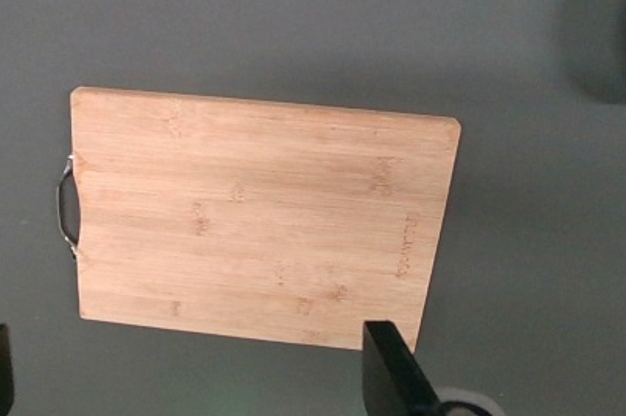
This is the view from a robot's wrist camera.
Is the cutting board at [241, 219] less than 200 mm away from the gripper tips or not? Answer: No
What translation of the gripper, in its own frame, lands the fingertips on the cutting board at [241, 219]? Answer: 23 mm right, 48 mm down, 377 mm forward
